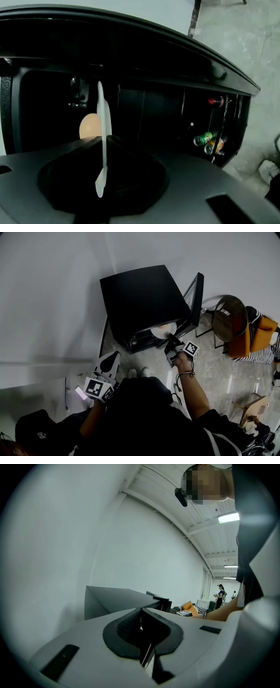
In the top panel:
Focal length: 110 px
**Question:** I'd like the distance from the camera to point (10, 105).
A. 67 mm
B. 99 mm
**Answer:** A

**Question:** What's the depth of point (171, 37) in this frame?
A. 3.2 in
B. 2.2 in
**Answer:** A

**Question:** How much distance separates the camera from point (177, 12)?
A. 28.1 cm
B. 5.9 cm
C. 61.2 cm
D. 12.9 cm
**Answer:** C

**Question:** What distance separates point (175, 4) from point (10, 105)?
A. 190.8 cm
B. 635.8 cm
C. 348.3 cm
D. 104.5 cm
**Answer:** D

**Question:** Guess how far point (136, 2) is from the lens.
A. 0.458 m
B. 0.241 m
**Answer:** A

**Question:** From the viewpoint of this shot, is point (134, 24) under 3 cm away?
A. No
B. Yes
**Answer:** A

